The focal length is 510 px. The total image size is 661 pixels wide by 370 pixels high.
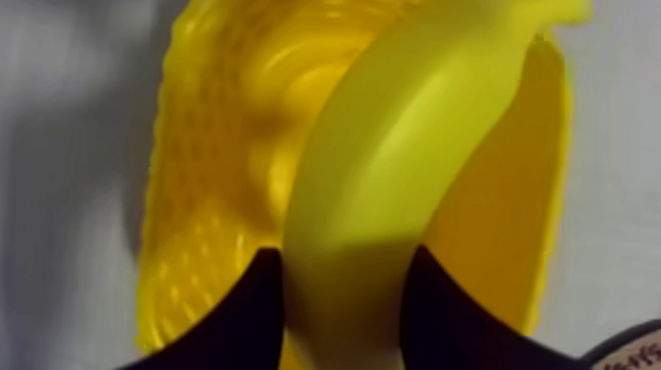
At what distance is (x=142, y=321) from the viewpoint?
0.212m

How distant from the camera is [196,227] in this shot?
0.263m

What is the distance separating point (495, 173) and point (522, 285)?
0.064 metres

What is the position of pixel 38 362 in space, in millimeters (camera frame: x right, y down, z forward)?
(-220, 136, 322)

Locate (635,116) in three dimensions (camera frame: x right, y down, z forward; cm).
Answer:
(24.1, -5.2, 34.8)

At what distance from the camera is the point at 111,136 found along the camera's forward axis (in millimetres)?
318

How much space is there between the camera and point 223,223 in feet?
0.965

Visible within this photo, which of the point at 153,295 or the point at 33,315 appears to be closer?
the point at 153,295

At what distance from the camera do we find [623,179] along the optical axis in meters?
0.351

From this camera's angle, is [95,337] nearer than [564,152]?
No

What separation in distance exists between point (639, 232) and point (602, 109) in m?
0.104

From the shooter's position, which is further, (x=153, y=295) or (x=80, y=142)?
(x=80, y=142)

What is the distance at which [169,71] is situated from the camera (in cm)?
21.1

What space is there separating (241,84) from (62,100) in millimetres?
137

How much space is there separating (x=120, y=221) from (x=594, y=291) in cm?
35.4

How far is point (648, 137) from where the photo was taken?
0.350m

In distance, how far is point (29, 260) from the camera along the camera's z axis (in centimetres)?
31.7

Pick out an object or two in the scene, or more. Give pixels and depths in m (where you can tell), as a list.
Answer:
- yellow basket (200, 165): 0.259 m
- banana (416, 138)
